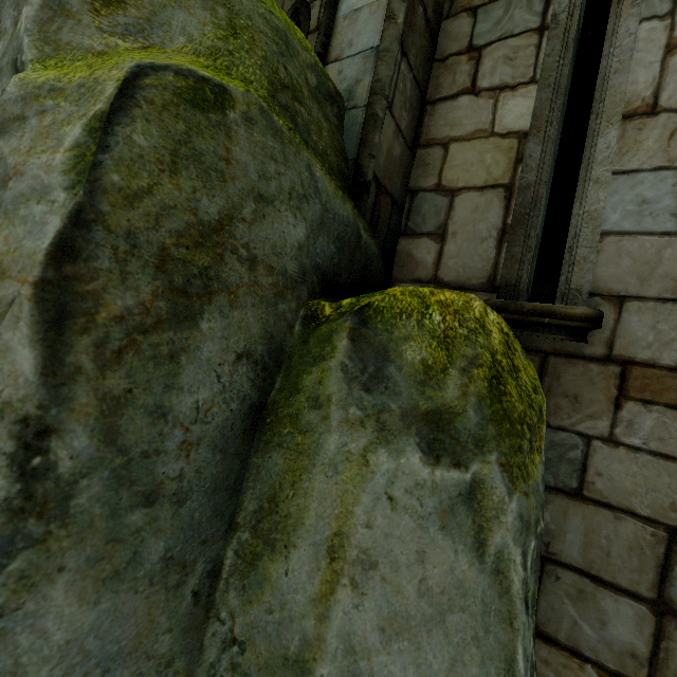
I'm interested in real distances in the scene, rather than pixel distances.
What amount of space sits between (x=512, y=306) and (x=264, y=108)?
1345 mm

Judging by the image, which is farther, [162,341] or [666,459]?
[666,459]

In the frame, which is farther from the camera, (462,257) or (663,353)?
(462,257)

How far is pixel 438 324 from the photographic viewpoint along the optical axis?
1.17m

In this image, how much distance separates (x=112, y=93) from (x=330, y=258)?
0.84 metres

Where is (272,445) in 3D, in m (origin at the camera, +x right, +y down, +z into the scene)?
(-0.20, 0.33, 1.04)

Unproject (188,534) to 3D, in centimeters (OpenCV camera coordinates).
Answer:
(-39, 51, 88)

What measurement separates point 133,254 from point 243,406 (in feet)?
1.64

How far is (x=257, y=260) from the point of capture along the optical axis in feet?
3.49

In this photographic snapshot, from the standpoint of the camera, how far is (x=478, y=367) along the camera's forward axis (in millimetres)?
1086

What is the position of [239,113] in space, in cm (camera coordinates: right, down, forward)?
(-31, -70, 106)

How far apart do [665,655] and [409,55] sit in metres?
2.96

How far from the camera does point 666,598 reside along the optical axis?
1274mm

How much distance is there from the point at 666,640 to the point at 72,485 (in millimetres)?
2020

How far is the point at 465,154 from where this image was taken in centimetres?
199

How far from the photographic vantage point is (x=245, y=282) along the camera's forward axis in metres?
1.02

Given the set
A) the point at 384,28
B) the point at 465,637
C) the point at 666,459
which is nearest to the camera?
the point at 465,637

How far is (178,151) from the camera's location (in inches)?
35.7

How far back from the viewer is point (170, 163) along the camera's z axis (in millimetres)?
885

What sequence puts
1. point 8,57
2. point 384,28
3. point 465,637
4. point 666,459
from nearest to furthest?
point 465,637 < point 8,57 < point 666,459 < point 384,28

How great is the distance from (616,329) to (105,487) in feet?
6.37

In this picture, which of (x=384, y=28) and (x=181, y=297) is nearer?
(x=181, y=297)

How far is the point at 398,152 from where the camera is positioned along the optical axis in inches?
77.0
